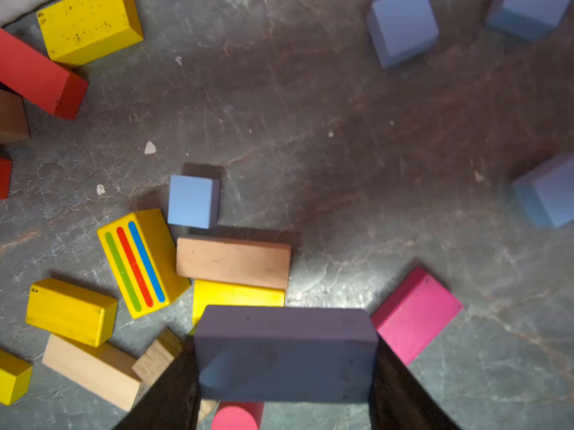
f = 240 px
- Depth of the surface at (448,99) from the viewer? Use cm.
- 15.0 centimeters.
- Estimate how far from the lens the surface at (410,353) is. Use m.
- 0.150 meters.
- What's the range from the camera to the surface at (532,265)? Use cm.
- 15.4 centimeters.
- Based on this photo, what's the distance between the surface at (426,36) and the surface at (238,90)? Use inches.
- 4.5 inches.
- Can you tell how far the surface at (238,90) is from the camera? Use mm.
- 159 millimeters.
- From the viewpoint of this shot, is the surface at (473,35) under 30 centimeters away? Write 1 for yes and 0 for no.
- 1
